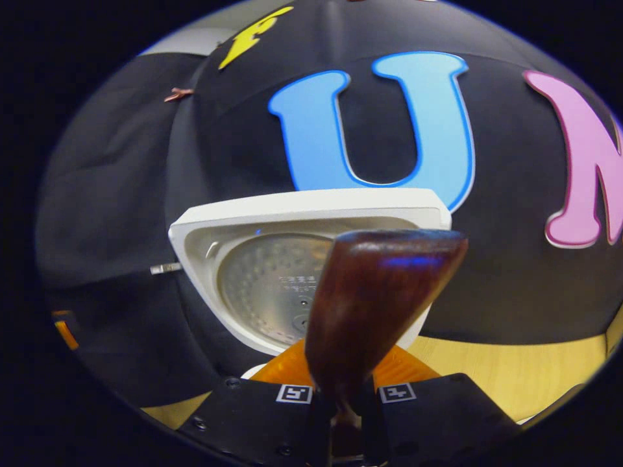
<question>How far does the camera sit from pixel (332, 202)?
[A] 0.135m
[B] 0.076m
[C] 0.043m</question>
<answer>[A] 0.135m</answer>
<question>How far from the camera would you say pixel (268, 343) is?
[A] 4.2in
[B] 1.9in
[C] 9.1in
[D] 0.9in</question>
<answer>[C] 9.1in</answer>
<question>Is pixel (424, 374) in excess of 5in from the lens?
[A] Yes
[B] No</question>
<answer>[B] No</answer>
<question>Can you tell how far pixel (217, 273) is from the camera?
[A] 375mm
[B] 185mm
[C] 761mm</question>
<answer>[B] 185mm</answer>
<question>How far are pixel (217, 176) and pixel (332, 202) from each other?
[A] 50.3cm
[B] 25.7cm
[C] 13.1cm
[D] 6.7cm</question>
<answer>[A] 50.3cm</answer>
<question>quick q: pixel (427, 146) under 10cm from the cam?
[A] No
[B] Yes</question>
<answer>[A] No</answer>
